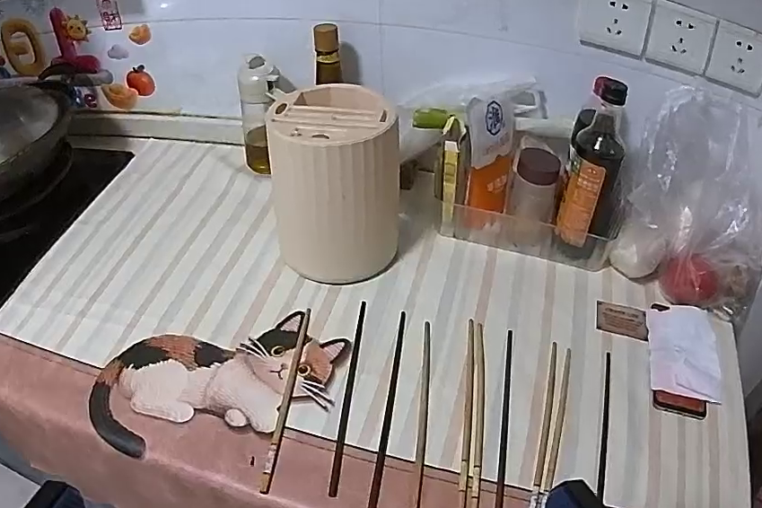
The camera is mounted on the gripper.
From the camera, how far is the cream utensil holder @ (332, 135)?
550 mm from the camera.
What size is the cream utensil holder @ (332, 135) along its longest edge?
Probably 244 mm.
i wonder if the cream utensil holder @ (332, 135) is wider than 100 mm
Yes.
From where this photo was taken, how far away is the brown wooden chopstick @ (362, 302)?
Around 667 mm.
